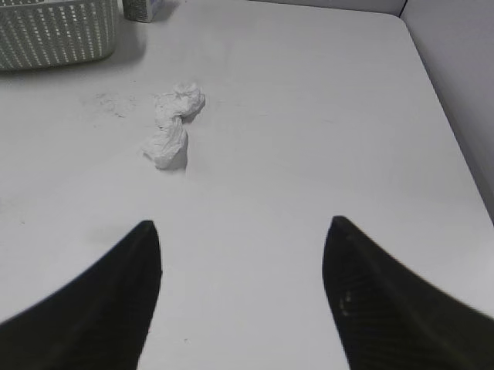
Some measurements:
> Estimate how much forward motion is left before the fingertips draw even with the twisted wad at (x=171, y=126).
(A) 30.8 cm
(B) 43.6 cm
(A) 30.8 cm
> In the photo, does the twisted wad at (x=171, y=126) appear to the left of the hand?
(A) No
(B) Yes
(B) Yes
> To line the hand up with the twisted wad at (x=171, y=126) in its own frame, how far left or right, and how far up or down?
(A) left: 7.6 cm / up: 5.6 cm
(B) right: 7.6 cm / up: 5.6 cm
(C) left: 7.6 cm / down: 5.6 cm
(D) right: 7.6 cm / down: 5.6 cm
(C) left: 7.6 cm / down: 5.6 cm
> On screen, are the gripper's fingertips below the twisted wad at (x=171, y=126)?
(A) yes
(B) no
(A) yes
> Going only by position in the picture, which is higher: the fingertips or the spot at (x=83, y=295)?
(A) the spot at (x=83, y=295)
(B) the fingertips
(B) the fingertips
